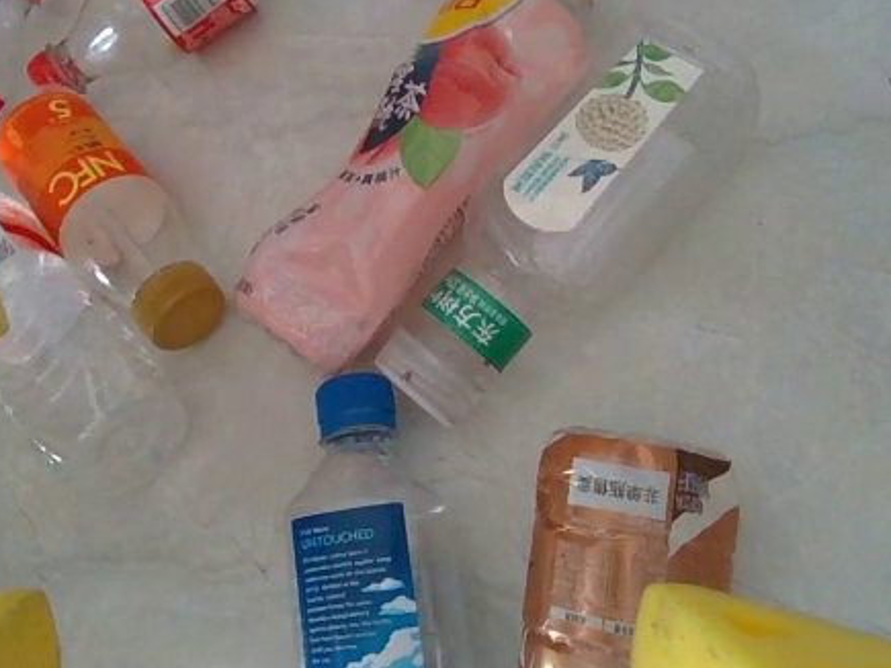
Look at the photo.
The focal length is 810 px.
[request] Would shifting the crumpled copper bottle @ (617, 589) a little to the right in the picture bring it closer to the blue-labelled bottle @ (361, 632) there?
[reply] No
[request] In a per-half count of items, which half's total, left or right, does the crumpled copper bottle @ (617, 589) add to?
[reply] Right
